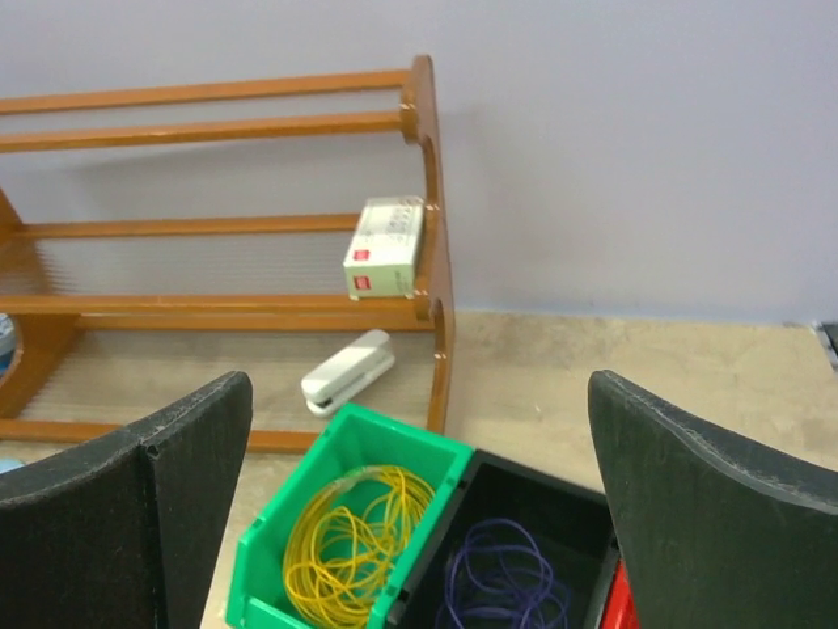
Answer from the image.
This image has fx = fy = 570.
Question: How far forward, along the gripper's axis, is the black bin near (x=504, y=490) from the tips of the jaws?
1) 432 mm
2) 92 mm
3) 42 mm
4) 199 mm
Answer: 2

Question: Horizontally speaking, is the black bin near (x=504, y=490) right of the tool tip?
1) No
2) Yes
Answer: 2

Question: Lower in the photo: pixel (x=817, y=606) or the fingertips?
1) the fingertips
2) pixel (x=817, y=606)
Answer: 2

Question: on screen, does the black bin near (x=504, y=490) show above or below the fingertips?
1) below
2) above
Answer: 1

